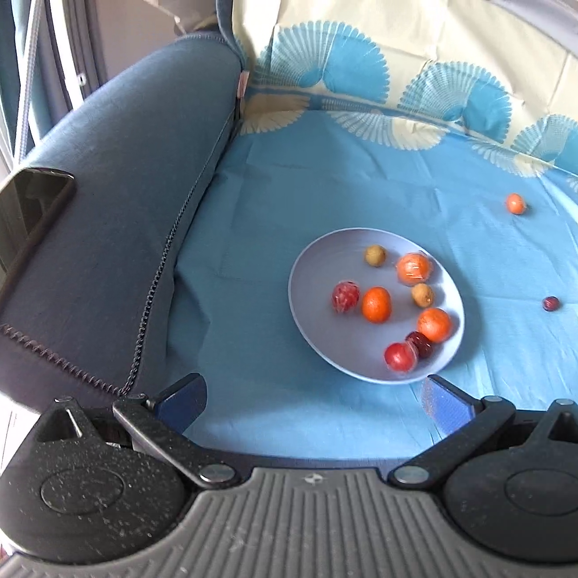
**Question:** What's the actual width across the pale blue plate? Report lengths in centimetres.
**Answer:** 19.8 cm

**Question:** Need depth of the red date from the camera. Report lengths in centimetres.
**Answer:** 39.1 cm

